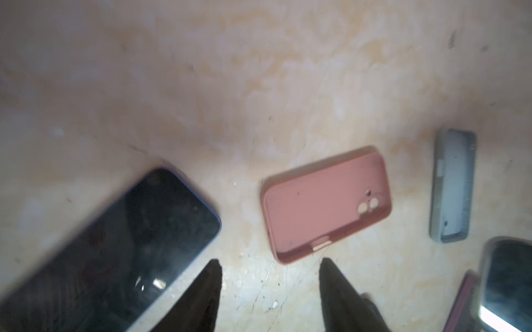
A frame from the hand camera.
direction to move the pink case at (328, 204) to reach the blue-edged dark phone, left or right: left
the depth move for the blue-edged dark phone to reach the pink case at (328, 204), relative to the camera, is farther
